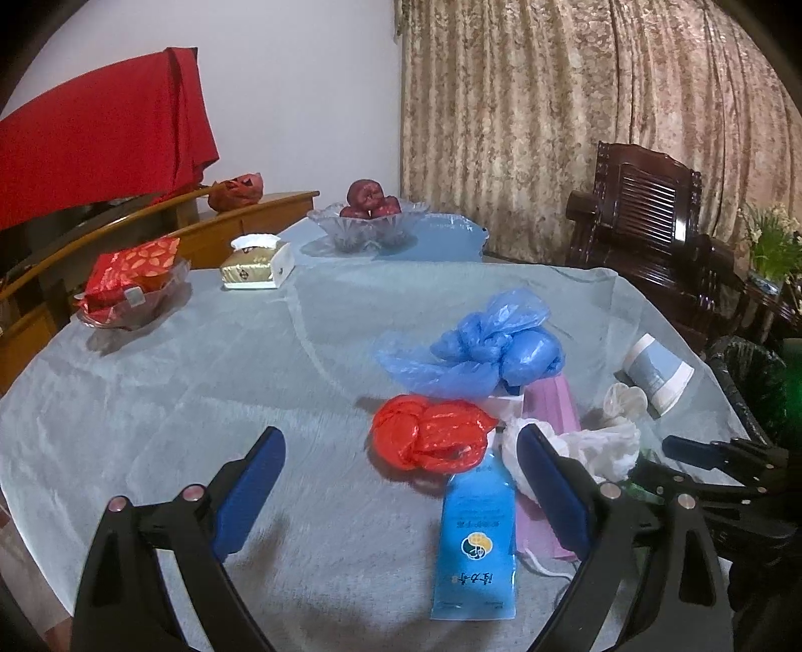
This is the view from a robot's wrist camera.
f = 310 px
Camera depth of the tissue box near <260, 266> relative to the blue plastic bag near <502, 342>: farther.
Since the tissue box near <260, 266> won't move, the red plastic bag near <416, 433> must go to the left in the image to meet it.
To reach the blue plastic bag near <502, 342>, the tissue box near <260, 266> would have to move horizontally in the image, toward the right.
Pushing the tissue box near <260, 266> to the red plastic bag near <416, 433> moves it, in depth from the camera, closer
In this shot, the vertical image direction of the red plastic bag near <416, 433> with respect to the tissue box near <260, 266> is down.
